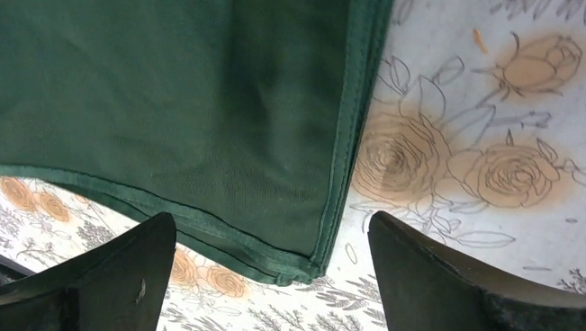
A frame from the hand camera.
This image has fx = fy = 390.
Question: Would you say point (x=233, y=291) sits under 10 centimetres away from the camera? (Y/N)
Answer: N.

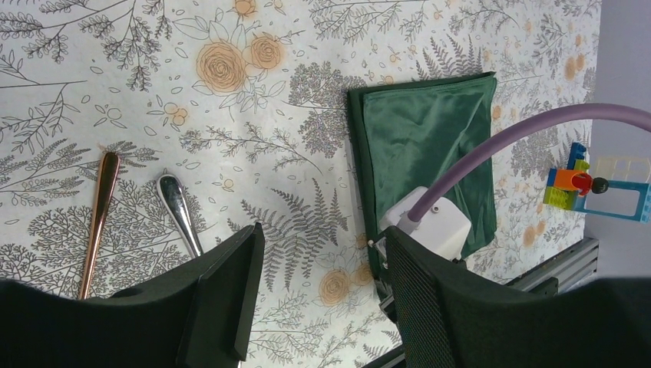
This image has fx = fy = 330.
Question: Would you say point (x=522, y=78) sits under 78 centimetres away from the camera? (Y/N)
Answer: Y.

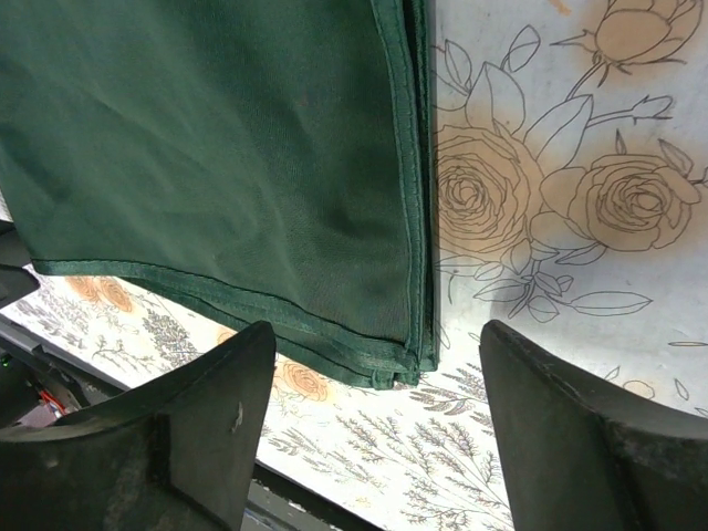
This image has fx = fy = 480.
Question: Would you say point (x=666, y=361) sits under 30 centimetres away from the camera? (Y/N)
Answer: Y.

